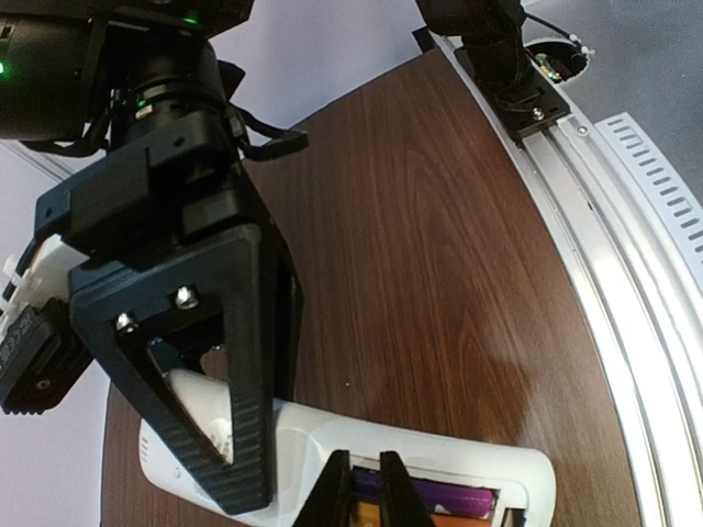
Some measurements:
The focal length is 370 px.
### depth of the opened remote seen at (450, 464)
About 3.8 inches

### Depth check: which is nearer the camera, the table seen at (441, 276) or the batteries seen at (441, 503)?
The batteries

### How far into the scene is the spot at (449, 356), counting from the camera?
About 10.6 inches

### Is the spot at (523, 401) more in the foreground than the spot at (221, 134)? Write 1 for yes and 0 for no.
0

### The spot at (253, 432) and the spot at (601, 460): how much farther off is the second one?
About 3.5 inches

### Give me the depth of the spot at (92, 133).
About 4.8 inches

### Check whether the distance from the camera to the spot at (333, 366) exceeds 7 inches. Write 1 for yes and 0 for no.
1

